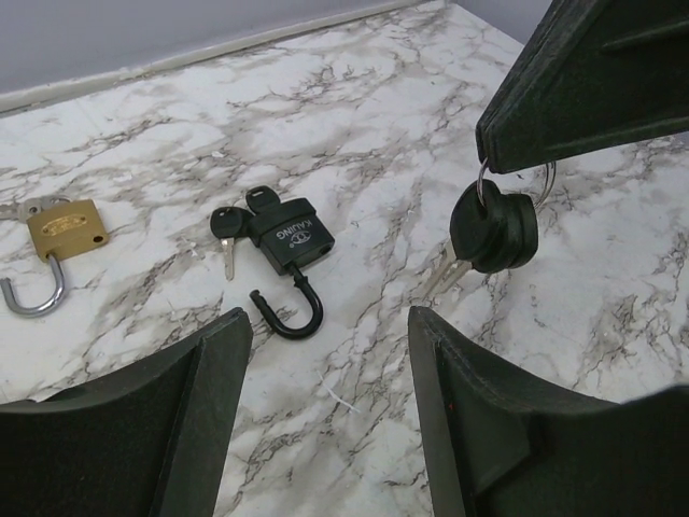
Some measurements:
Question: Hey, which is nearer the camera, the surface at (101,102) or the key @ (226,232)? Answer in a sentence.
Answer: That's the key @ (226,232).

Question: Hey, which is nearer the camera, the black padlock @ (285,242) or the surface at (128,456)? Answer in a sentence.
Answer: That's the surface at (128,456).

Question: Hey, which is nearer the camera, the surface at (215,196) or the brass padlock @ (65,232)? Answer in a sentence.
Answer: That's the brass padlock @ (65,232).

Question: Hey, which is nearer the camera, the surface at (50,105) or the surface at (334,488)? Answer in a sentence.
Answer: That's the surface at (334,488).

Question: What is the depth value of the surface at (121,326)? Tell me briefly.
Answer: Roughly 11.6in from the viewpoint.

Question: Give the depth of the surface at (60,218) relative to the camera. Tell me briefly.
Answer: Estimated at 12.5in.

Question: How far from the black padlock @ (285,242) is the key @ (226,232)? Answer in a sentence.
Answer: They're about 2.1in apart.

